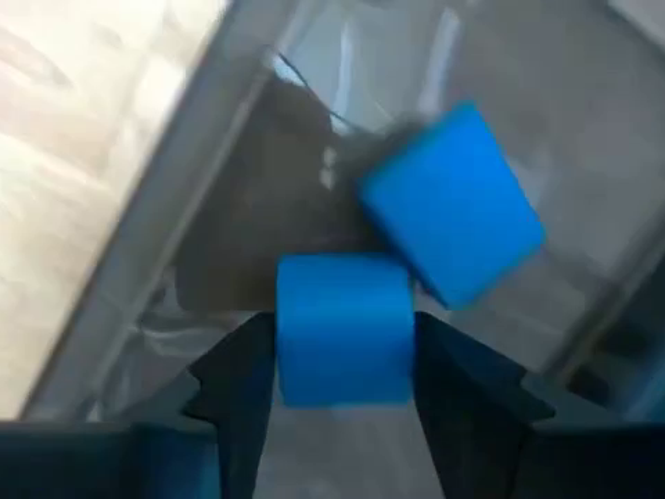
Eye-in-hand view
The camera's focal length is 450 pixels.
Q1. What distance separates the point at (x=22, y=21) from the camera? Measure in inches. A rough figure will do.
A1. 4 in.

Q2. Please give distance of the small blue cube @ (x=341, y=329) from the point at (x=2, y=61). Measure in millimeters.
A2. 101 mm.

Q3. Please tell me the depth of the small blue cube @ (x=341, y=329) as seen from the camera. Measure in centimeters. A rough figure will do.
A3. 10 cm.

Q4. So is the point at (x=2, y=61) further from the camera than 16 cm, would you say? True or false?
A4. False.

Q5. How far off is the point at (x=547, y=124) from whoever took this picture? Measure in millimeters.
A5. 125 mm.

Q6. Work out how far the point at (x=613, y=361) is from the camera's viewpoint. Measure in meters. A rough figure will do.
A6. 0.14 m.

